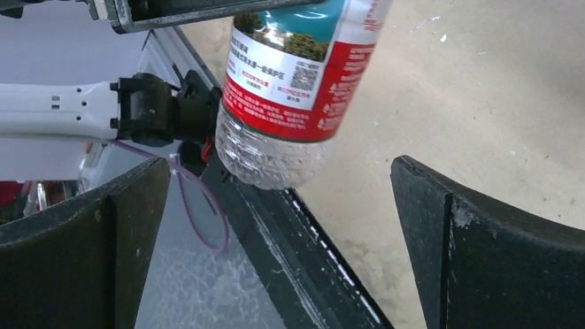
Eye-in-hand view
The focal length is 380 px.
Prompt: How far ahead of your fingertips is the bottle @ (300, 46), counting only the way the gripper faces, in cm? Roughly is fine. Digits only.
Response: 4

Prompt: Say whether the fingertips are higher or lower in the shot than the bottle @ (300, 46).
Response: Lower.

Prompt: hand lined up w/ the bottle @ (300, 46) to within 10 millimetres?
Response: No.

